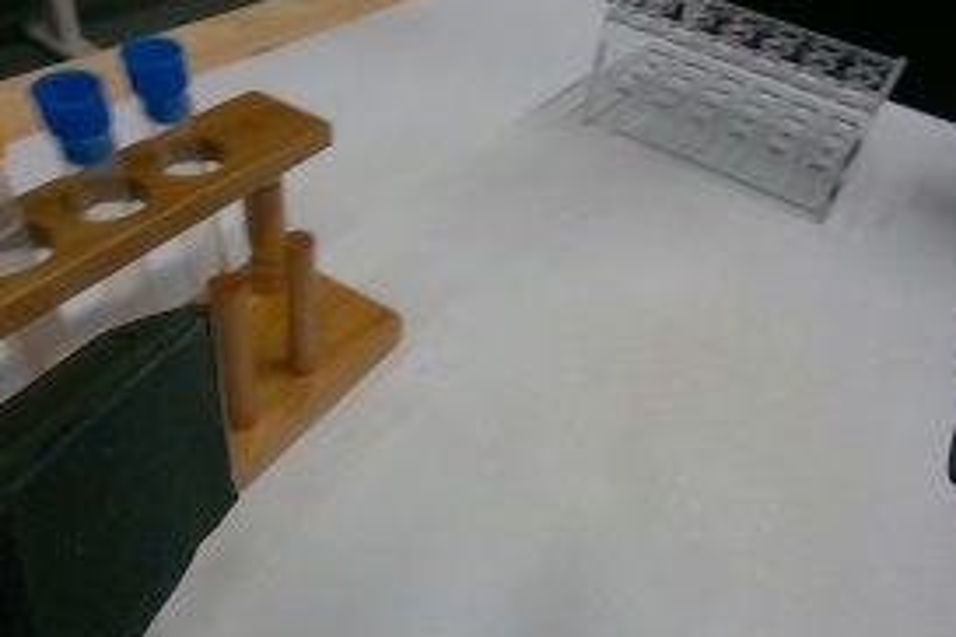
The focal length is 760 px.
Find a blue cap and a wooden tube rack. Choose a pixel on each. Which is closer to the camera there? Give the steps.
Blue cap: pixel (148, 54), depth ≈ 20.1 cm
Wooden tube rack: pixel (257, 134), depth ≈ 24.4 cm
Comparison: 20.1 < 24.4
Closer: blue cap
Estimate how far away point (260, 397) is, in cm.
25.5
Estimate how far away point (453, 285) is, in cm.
33.6
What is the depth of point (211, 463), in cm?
8.5
